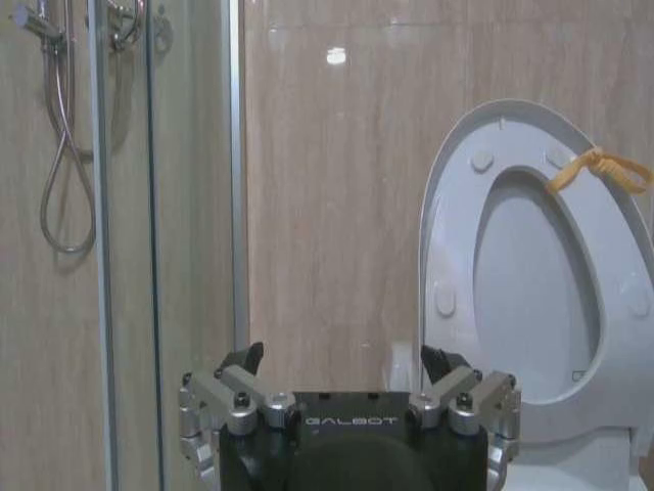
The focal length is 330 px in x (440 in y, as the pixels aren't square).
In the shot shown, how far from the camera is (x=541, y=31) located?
839mm

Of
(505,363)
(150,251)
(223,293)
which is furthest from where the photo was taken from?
(223,293)

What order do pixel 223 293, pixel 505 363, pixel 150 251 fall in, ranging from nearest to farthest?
pixel 150 251 < pixel 505 363 < pixel 223 293

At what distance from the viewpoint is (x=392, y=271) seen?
2.825 ft

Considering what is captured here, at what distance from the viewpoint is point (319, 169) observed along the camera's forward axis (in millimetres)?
870

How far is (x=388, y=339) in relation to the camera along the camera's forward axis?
861 mm

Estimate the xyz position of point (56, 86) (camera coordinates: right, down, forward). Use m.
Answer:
(-0.725, -0.328, 0.868)

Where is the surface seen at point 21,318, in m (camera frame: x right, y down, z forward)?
(-0.827, 0.134, 0.880)

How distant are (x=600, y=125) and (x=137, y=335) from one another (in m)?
1.087

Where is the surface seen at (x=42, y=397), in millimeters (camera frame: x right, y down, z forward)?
(-770, 291, 878)

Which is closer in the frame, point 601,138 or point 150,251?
point 150,251

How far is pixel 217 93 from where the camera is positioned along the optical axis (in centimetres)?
79.0

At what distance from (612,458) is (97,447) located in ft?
3.741

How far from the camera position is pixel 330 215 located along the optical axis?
2.847 feet

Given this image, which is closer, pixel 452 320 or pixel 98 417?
pixel 452 320

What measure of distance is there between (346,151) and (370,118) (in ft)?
0.296

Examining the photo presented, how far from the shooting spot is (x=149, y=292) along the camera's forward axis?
0.489m

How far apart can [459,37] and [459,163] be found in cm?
39.3

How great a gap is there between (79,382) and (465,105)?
1.160m

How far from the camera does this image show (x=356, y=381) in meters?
0.859

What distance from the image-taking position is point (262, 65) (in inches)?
34.28

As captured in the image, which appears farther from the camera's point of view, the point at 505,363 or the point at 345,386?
the point at 345,386

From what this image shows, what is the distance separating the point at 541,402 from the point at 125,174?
67.2cm
